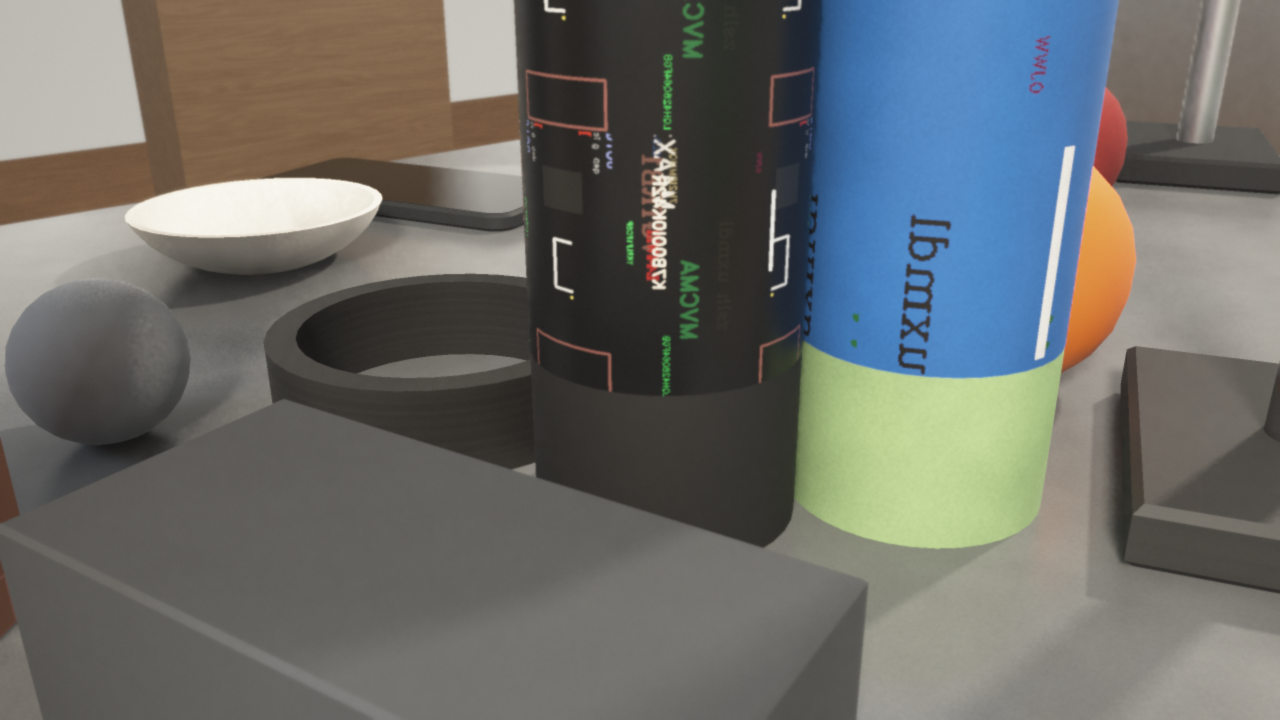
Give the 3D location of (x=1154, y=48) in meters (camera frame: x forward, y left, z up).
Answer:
(3.133, -1.496, 0.906)

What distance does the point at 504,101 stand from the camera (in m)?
5.72

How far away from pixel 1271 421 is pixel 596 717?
0.645ft

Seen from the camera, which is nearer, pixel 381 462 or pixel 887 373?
pixel 381 462

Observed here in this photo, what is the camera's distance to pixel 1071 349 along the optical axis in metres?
0.29

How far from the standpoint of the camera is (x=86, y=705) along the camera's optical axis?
0.557ft

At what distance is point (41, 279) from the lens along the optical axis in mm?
414

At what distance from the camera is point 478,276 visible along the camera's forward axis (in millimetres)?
336

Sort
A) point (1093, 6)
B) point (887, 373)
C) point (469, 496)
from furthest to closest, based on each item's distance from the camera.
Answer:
point (887, 373) > point (1093, 6) > point (469, 496)

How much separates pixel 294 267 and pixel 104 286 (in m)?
0.15

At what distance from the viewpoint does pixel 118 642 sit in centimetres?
15.7

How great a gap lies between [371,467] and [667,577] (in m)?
0.06

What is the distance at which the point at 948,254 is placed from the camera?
0.686ft

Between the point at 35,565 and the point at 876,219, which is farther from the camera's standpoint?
the point at 876,219

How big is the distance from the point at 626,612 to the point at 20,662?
0.13 metres

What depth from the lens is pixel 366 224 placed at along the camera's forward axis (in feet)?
1.40

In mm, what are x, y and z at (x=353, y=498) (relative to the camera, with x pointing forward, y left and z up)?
(174, 46, -22)
